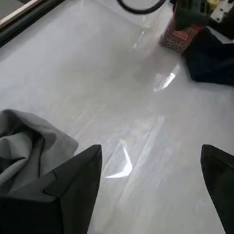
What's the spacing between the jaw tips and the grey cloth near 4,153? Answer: 18.1 centimeters
